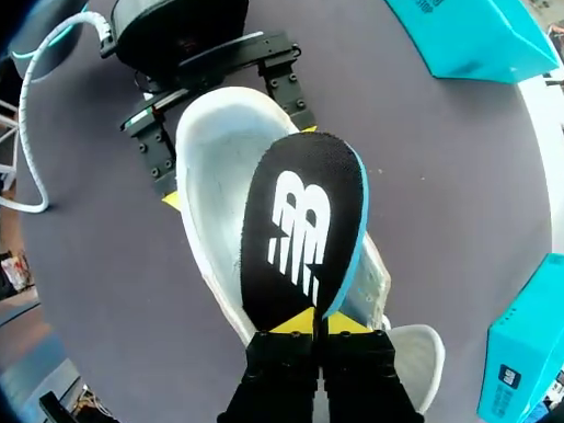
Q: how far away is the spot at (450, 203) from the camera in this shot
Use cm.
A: ~22.0 cm
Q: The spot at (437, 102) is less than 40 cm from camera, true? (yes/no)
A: yes
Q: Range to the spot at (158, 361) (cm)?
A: ~19.3 cm
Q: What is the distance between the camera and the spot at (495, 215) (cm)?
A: ~22.8 cm
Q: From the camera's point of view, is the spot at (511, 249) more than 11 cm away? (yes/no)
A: yes
